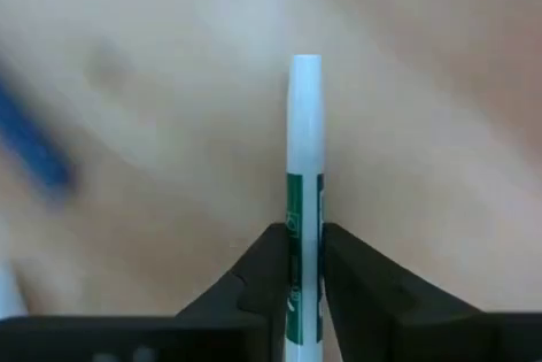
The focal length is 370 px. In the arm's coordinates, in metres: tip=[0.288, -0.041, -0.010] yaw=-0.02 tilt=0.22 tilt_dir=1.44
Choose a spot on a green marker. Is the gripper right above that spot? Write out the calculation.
Green marker: at (303, 181)
Going straight down, the gripper lands at: (302, 234)
Error right in the image ≈ 0.000 m
Error up in the image ≈ 0.017 m
Image right, in the arm's axes = (cos(yaw), sin(yaw)) = (cos(-0.02), sin(-0.02)) = (1.000, -0.020)
Image up, in the arm's axes = (-sin(yaw), cos(yaw)) = (0.020, 1.000)
Move = error right * image right + error up * image up = 0.000 * (1.000, -0.020) + 0.017 * (0.020, 1.000) = (0.000, 0.017) m
New position = tip + move = (0.288, -0.041) + (0.000, 0.017) = (0.288, -0.024) m
Length of the move = sqrt(0.000^2 + 0.017^2) = 0.017 m
Lined up (within 0.02 m)? 0.017 < 0.02, so yes
